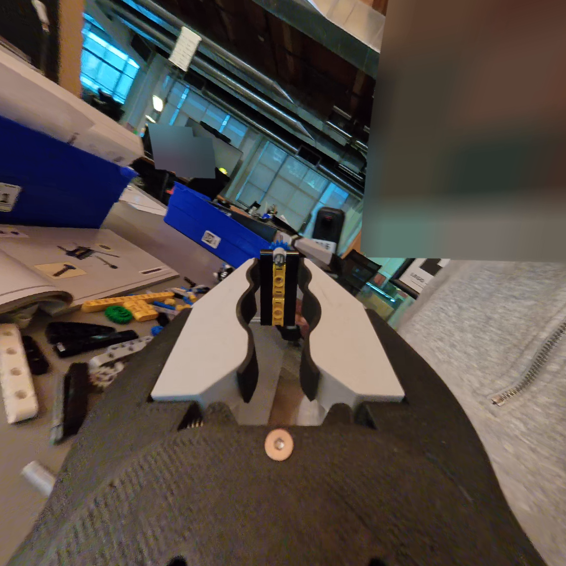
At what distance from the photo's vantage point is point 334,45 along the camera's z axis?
232.8 cm

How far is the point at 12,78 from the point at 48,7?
0.297m

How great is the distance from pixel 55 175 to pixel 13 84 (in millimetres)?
85

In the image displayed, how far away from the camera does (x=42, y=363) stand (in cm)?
14.5

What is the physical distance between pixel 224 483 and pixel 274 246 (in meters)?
0.119

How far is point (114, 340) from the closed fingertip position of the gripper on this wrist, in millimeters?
151

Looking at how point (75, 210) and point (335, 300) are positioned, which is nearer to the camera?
point (335, 300)

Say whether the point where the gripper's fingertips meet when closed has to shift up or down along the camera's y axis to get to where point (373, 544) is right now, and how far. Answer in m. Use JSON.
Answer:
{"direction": "down", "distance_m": 0.057}

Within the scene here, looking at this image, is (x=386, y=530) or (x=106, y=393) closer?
(x=386, y=530)

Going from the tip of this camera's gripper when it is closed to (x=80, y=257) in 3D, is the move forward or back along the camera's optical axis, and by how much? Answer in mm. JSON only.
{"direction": "forward", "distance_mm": 106}

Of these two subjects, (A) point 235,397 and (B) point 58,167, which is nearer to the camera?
(A) point 235,397

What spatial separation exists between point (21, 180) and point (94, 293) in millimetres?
132

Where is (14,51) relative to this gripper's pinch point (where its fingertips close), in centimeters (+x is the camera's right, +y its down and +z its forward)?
(-34.1, -27.9, 14.8)

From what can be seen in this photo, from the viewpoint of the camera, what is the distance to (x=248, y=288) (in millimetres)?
105

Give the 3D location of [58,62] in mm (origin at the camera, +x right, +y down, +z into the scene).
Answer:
(-332, -326, 350)

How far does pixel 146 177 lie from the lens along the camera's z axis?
245.1 cm

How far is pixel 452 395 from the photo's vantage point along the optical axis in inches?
2.52

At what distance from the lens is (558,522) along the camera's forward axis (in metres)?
0.115

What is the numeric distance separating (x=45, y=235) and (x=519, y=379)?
0.445 meters

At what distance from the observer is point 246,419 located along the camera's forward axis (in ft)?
0.661

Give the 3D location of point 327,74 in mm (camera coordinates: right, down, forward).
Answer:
(663, -3139, 3574)

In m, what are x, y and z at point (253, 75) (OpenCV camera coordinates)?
(-0.517, -3.700, 4.225)

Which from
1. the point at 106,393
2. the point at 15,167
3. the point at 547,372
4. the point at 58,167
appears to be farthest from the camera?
the point at 58,167

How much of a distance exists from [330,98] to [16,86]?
494.3 cm

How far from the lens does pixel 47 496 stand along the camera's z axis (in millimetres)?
101

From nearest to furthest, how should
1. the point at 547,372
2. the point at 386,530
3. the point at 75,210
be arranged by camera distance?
1. the point at 386,530
2. the point at 547,372
3. the point at 75,210

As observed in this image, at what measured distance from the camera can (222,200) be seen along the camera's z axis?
14.246 ft
